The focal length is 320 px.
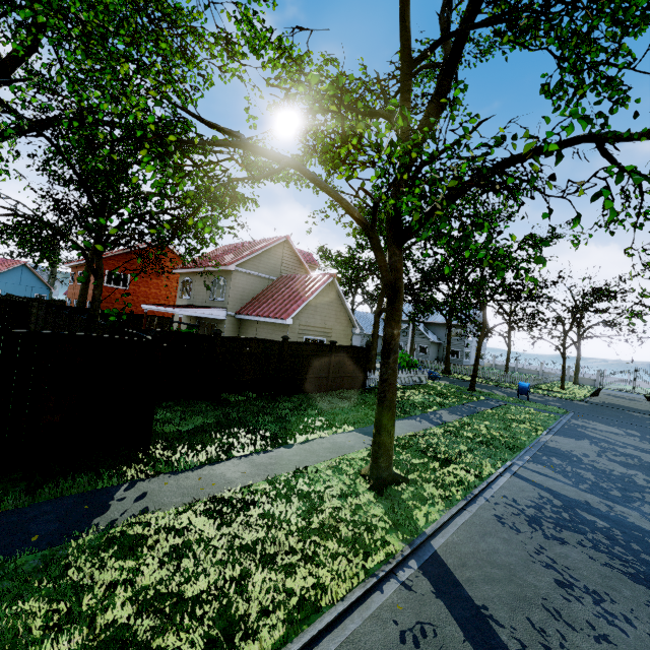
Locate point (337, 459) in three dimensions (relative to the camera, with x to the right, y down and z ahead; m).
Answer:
(0.31, 3.32, 8.02)

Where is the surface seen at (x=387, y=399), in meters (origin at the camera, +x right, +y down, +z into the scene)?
(1.36, 1.62, 7.07)

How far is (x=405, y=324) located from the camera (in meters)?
53.4

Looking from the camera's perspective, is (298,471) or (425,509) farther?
(298,471)

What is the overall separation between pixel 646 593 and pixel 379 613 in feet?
13.8

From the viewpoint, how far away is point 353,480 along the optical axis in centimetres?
700

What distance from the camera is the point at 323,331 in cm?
2094

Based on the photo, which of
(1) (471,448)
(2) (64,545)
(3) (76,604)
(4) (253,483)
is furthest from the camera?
(1) (471,448)

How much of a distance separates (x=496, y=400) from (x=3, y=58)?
3196 centimetres

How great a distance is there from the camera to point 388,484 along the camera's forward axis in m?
7.05

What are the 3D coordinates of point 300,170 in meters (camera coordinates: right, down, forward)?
(-0.50, -3.09, 6.49)

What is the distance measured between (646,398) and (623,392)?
195 inches

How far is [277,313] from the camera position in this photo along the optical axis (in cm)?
1927

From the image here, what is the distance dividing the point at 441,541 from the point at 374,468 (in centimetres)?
188

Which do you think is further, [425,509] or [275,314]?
[275,314]

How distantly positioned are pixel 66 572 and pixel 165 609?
1.33 m

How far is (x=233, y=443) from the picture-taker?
314 inches

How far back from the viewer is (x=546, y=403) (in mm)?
23188

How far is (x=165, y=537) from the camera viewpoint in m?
4.53

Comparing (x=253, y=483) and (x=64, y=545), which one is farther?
(x=253, y=483)

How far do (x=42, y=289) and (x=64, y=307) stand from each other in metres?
32.4

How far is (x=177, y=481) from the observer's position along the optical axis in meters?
6.01

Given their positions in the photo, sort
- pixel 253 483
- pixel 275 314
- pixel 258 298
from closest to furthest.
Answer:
pixel 253 483 → pixel 275 314 → pixel 258 298
